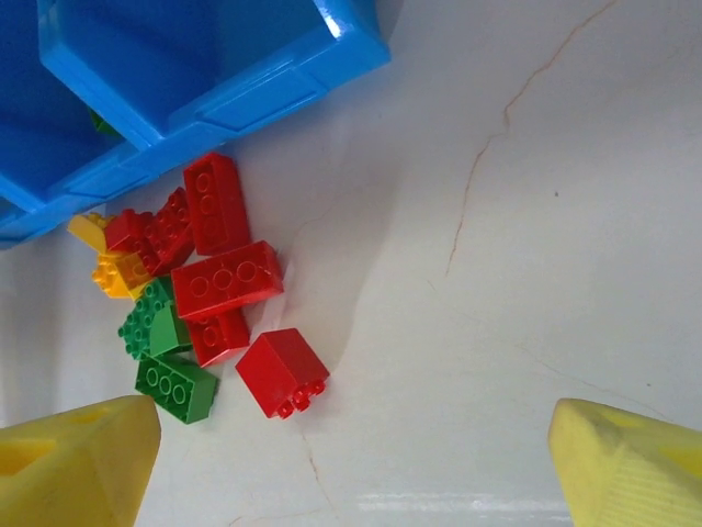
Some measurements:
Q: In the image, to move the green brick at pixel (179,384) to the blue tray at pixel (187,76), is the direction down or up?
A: Up
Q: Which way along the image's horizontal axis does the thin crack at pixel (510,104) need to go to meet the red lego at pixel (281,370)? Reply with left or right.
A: Left
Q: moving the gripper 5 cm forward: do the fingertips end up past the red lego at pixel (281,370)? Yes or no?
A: No
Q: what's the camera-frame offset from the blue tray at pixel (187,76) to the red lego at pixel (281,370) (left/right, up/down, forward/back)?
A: Right by 7.0 cm, then down by 18.5 cm, then back by 4.4 cm
